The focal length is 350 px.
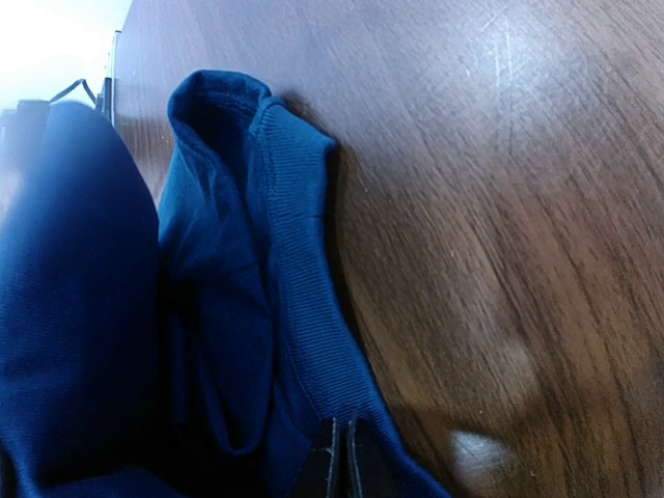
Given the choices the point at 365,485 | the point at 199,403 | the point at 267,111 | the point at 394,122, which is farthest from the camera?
the point at 199,403

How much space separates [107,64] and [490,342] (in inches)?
25.70

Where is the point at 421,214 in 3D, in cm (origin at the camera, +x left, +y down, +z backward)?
(-1.9, -0.7, -7.7)

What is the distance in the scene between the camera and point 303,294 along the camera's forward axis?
0.314 feet

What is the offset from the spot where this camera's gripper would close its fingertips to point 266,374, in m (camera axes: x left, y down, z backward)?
(0.025, -0.013, -0.017)

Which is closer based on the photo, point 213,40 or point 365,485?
point 365,485

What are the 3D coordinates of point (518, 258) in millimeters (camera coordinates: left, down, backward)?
(-35, 2, -62)

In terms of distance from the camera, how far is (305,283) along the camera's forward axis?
9.6 centimetres

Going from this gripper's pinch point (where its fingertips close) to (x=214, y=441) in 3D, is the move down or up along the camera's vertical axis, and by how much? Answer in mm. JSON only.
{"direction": "down", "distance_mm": 27}

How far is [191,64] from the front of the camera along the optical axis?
6.64 inches

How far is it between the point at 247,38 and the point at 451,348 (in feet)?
0.45

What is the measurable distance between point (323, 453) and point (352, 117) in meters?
0.08

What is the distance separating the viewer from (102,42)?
438 mm

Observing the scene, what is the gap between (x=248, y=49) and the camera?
4.92 inches

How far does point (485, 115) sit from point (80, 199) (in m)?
0.10

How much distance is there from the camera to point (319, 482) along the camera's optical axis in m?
0.06

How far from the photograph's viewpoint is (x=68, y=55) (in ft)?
1.35

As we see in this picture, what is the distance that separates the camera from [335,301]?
0.301 feet

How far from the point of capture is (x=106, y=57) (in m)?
0.46

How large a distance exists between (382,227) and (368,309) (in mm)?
21

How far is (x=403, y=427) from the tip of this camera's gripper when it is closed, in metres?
0.02

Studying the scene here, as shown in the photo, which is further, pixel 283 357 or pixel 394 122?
pixel 283 357

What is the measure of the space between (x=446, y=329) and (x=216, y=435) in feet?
0.34

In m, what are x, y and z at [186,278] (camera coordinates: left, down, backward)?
(0.063, 0.013, -0.138)

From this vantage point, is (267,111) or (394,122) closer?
(394,122)

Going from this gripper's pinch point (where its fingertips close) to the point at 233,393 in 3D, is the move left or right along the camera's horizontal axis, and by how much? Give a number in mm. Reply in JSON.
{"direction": "left", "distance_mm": 41}

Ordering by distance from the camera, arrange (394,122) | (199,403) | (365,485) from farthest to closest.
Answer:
(199,403), (394,122), (365,485)
